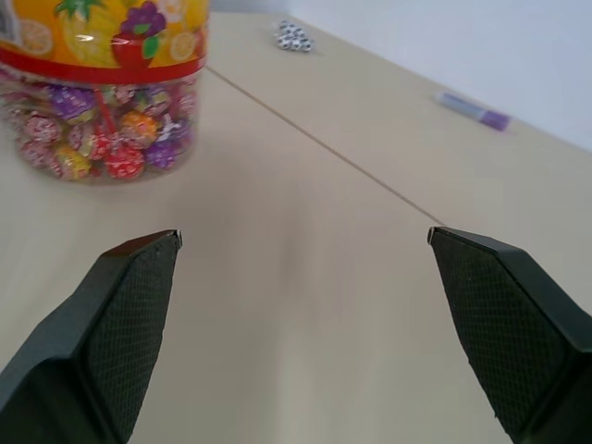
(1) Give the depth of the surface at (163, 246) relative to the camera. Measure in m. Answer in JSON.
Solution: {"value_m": 0.089}
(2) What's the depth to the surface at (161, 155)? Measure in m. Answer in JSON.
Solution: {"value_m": 0.247}
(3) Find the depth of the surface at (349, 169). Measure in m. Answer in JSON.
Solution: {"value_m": 0.325}
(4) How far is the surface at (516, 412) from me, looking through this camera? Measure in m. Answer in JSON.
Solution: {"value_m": 0.067}
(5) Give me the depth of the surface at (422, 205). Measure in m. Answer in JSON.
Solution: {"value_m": 0.300}
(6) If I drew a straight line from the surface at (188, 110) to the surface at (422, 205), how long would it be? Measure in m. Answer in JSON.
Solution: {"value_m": 0.196}
